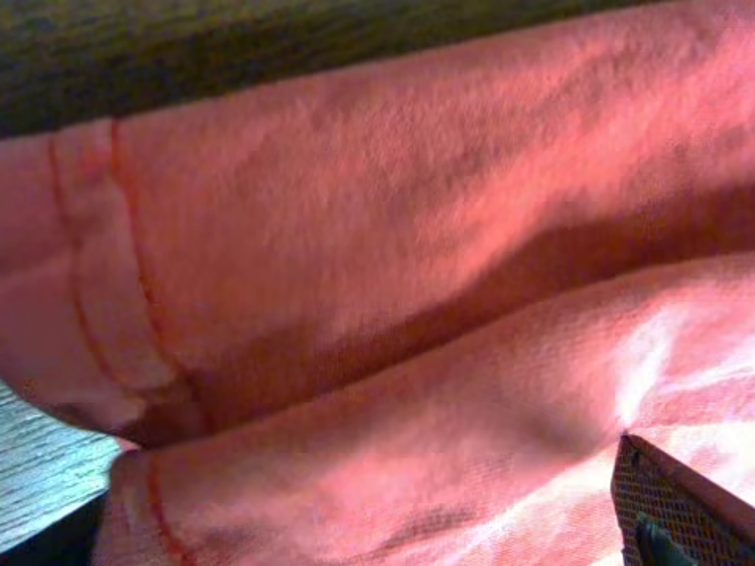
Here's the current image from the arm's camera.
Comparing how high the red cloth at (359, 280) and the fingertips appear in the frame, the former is higher.
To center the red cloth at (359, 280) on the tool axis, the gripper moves 0.8 cm to the left and 3.5 cm up.
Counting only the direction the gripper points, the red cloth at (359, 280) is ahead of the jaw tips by 0.6 cm.
